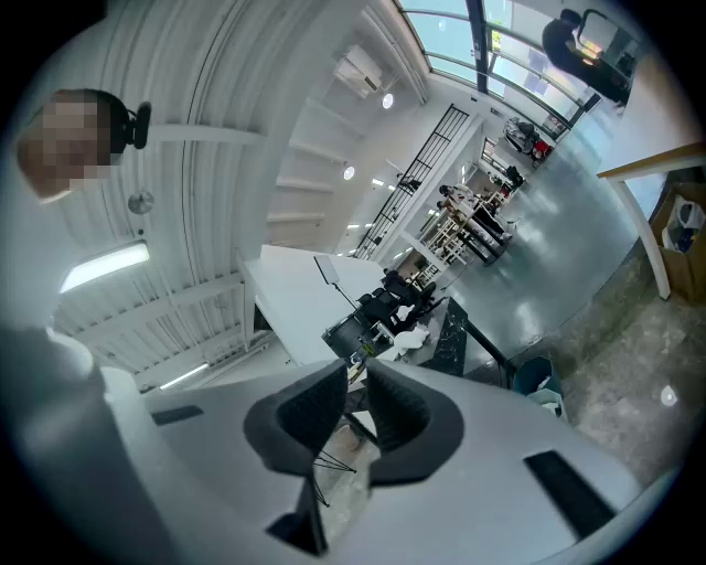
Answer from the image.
[request] The spot at pixel (310, 153) from the spot at pixel (483, 328), distance? Answer in feet. Answer in JSON.
[reply] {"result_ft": 22.2}
[request] From this vantage point, how far off is the spot at pixel (479, 333)? Answer in feet. Answer in JSON.
[reply] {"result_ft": 2.7}
[request] Give the depth of the spot at pixel (354, 334) relative to the camera. Answer in feet. Answer in JSON.
[reply] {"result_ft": 7.9}
[request] What's the as-the-crow-flies distance from the spot at pixel (320, 354) to the spot at pixel (377, 252)? Answer in feet. Answer in JSON.
[reply] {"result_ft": 19.8}
[request] Would you say the spot at pixel (377, 252) or the spot at pixel (320, 354) is farther from the camera? Answer in JSON.
[reply] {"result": "spot at pixel (377, 252)"}
[request] What's the depth to the spot at pixel (483, 328)? Answer in feet. Answer in JSON.
[reply] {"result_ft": 4.8}
[request] Please estimate how far the spot at pixel (479, 333) lies from the spot at pixel (341, 309). Answer in feet. Answer in JSON.
[reply] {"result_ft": 7.5}
